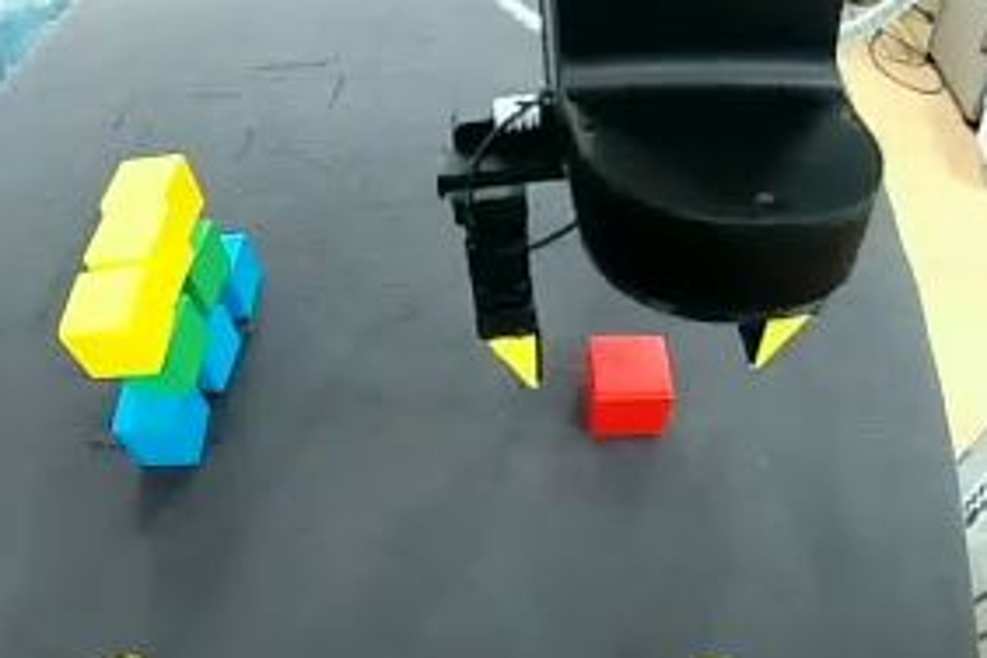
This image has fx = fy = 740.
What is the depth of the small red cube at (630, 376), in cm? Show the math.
Actual size ≈ 3.9 cm
Edge pixels: (630, 337), (630, 435)
Apparent size = 435 - 337 = 98 px
Distance = focal length * actual size / apparent size = 740 * 3.9 / 98 = 29.4 cm
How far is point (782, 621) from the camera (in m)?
0.246
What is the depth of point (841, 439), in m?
0.281
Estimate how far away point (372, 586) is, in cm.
27.4
